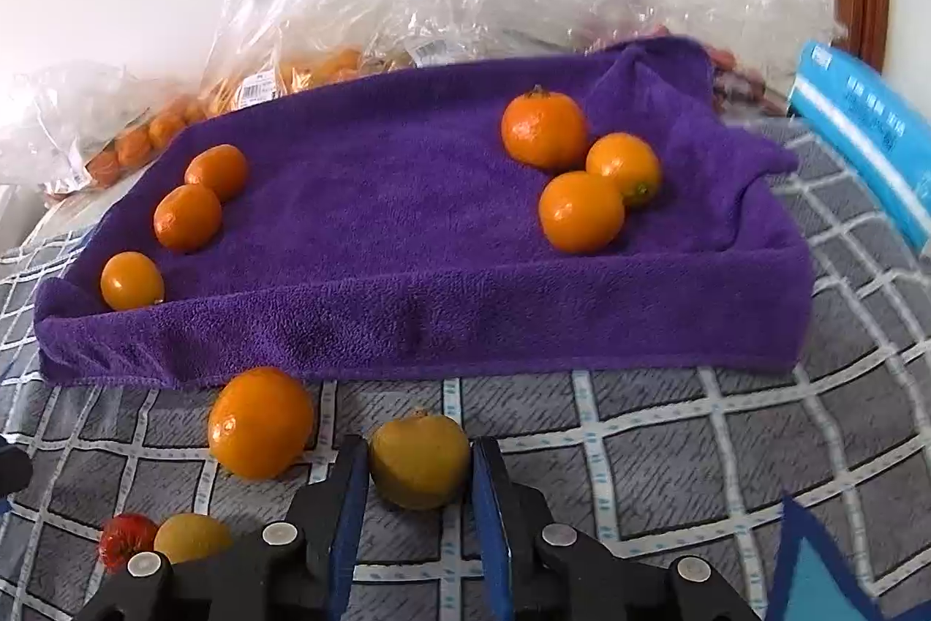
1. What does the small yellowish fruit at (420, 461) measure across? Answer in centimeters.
It measures about 2.5 centimeters.
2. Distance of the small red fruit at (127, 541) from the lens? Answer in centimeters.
The depth is 10.9 centimeters.
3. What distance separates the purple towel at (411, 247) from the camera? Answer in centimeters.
Roughly 19.0 centimeters from the viewpoint.
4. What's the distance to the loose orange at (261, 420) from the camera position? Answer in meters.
Somewhere near 0.126 meters.
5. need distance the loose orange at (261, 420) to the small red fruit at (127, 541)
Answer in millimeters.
Approximately 62 millimeters.
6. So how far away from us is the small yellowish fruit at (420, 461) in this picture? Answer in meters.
The small yellowish fruit at (420, 461) sits about 0.107 meters away.
